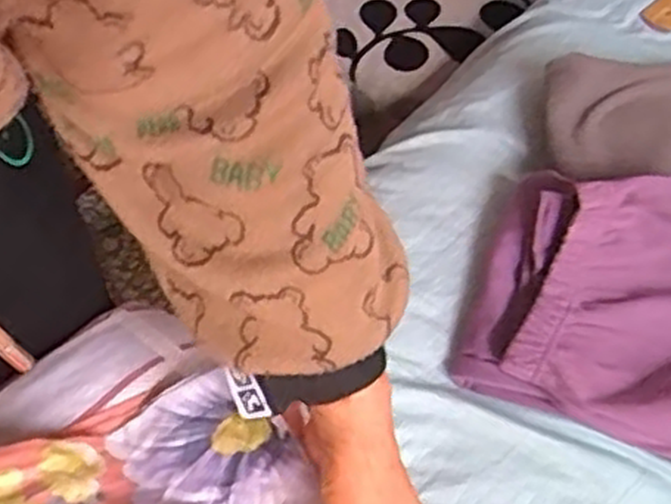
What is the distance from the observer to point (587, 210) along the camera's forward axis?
604 millimetres

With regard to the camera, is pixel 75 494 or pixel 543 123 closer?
pixel 75 494

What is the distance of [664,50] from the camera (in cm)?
74.2

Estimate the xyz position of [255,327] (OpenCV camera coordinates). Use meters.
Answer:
(-0.039, 0.038, 0.420)

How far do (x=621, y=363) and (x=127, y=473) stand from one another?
0.34 m

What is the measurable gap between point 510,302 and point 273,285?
0.922 ft

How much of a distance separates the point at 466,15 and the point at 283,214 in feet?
2.03

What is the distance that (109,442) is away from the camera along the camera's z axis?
0.57m

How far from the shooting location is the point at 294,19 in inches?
13.59

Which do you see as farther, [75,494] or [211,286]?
[75,494]

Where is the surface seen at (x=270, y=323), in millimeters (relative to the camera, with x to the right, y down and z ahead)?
(-31, 35, 412)

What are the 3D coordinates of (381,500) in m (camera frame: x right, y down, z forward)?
(0.025, 0.135, 0.460)

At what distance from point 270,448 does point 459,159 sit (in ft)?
1.06

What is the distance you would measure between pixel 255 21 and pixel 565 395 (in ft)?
1.20

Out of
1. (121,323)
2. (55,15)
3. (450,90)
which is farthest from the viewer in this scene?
(450,90)

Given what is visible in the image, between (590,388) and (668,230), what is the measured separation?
0.447 feet

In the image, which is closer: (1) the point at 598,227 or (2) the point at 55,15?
(2) the point at 55,15

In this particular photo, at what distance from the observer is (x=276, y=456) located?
53.3cm

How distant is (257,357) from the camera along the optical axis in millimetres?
421

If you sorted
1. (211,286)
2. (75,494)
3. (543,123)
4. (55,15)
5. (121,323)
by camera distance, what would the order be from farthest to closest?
(543,123)
(121,323)
(75,494)
(211,286)
(55,15)

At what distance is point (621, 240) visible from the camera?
2.031ft

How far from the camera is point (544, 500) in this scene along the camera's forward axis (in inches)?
22.61

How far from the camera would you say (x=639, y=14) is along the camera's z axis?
0.77 meters
